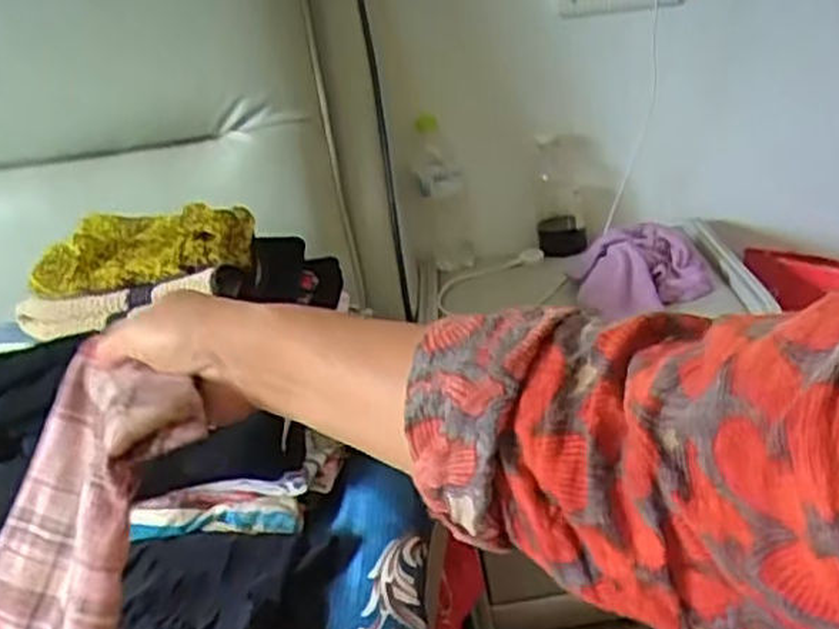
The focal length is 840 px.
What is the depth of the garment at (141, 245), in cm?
78.2
